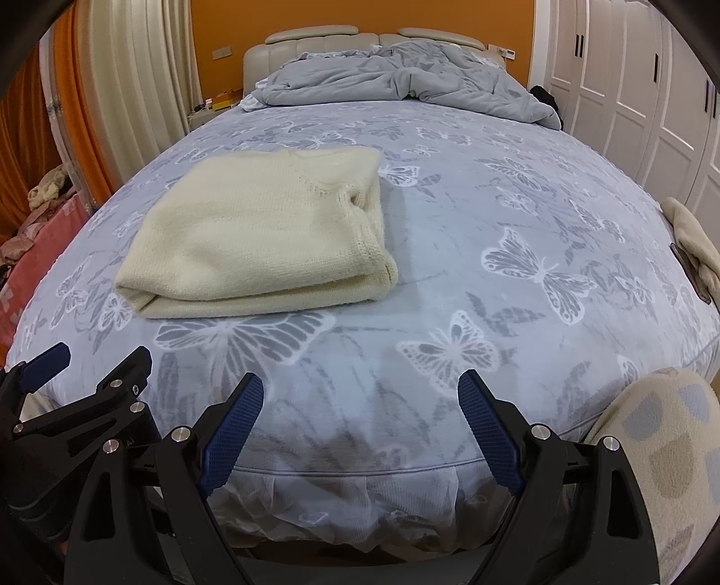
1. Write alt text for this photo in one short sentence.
A folded cream knit garment lies on a bed with a butterfly-patterned cover, with black gripper jaws in the foreground.
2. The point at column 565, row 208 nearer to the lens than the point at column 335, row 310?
No.
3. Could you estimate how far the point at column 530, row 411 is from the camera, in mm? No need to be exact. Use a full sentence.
The depth at the point at column 530, row 411 is 156 mm.
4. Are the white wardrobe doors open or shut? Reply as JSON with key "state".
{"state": "shut"}
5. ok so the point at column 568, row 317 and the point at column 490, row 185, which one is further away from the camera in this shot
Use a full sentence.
Between the point at column 490, row 185 and the point at column 568, row 317, the one that lies farther from the camera is the point at column 490, row 185.
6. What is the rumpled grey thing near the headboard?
A grey quilt or duvet
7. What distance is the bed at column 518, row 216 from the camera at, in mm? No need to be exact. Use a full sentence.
From the look of it, the bed at column 518, row 216 is 306 mm from the camera.
